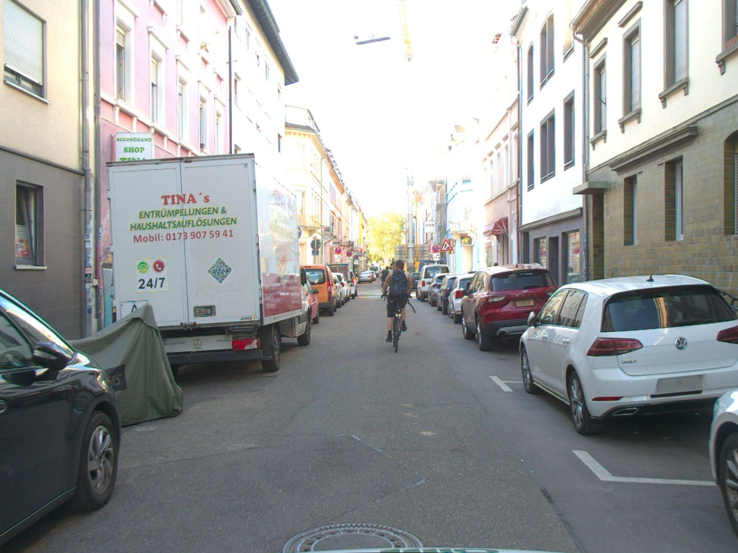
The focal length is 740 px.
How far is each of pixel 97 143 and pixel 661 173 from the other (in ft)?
39.1

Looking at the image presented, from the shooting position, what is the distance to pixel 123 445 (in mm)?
5522

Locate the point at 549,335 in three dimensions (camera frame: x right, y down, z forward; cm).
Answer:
(210, 66, 859)

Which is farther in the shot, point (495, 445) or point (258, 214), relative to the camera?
point (258, 214)

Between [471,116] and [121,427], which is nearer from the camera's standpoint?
[121,427]

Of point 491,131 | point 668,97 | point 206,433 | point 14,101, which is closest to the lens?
point 206,433

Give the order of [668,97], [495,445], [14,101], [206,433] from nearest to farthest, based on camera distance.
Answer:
[495,445]
[206,433]
[14,101]
[668,97]

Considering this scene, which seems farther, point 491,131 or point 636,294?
point 491,131

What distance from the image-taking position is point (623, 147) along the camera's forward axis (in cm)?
1814

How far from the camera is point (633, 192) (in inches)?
704

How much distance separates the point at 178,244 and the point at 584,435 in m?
6.38

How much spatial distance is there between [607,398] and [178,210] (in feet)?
21.9

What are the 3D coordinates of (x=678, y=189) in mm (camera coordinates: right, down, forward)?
(6414, -1728, 15182)

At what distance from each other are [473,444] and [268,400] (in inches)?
137

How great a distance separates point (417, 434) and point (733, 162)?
859 centimetres

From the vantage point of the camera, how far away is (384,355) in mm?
14030

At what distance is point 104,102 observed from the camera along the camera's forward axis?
16.4 meters

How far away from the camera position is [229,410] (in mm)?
8804

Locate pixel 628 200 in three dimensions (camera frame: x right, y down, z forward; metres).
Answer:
(6.32, -1.77, 17.90)

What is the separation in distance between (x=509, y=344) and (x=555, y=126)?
11.3 m

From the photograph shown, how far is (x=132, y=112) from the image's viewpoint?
17.7m

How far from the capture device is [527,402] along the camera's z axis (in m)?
9.08

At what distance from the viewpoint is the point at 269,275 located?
11.4 metres
